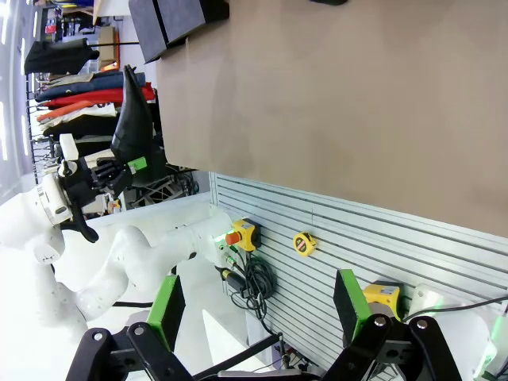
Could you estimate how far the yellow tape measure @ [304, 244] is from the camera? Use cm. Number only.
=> 71.4
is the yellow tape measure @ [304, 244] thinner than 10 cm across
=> Yes
